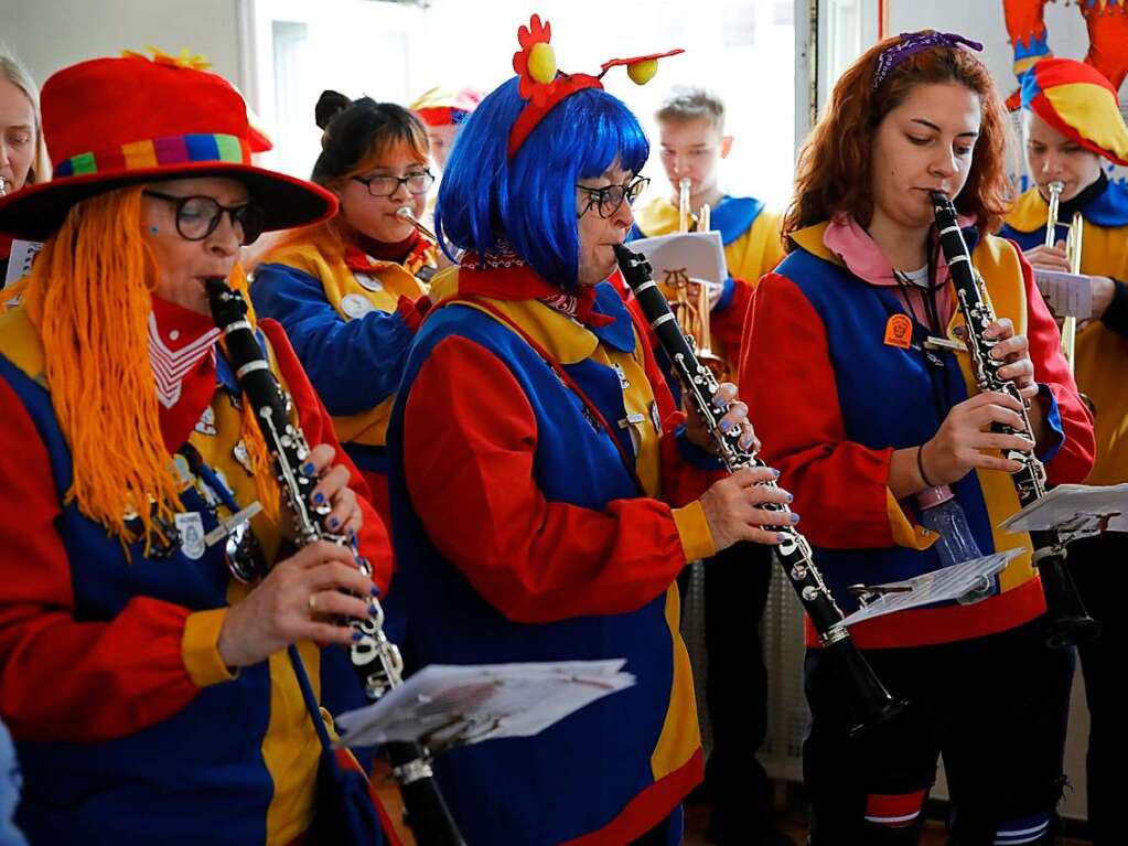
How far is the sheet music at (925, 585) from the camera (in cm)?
163.3
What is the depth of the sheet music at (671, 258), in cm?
294.1
